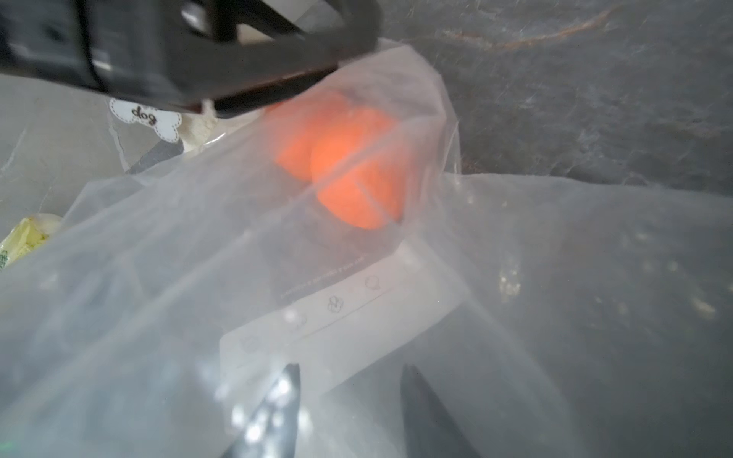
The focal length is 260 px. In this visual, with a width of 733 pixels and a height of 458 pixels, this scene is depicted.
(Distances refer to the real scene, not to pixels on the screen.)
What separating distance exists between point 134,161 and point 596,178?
61.2 centimetres

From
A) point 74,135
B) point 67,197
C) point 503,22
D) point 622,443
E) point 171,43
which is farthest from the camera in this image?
point 67,197

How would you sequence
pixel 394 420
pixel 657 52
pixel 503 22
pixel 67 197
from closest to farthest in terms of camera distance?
pixel 394 420 < pixel 657 52 < pixel 503 22 < pixel 67 197

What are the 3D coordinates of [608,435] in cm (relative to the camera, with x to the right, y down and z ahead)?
(11.2, 8.5, 11.3)

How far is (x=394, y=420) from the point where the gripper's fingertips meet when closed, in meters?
0.075

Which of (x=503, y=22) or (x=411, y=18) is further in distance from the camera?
(x=411, y=18)

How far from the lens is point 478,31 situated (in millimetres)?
236

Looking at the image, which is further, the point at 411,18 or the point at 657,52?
the point at 411,18

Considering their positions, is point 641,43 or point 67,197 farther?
point 67,197

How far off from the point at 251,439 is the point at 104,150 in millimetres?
552

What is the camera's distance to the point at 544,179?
0.536 feet

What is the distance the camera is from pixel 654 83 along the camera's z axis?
0.161 meters

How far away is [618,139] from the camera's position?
15.5cm

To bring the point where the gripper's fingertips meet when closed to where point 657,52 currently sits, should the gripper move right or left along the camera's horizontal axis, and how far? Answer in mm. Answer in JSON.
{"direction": "right", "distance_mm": 199}

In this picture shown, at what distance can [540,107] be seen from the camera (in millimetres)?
182

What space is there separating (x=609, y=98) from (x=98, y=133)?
625 mm

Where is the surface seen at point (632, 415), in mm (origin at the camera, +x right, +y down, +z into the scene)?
(123, 77, 113)

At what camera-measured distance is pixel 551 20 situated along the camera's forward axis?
0.690ft

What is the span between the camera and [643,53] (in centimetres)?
17.2

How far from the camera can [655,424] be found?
107mm

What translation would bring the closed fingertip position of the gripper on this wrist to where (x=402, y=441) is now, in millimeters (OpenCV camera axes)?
(25, 56, 42)

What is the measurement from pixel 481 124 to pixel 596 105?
68 mm

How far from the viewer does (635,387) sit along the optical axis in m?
0.117

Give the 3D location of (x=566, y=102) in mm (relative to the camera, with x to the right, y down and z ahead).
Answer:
(147, -81, 177)

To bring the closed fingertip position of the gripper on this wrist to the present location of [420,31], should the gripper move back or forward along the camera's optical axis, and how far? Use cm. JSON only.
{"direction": "forward", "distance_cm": 16.8}

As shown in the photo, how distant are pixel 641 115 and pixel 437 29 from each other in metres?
0.182

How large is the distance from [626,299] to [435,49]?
23.4 cm
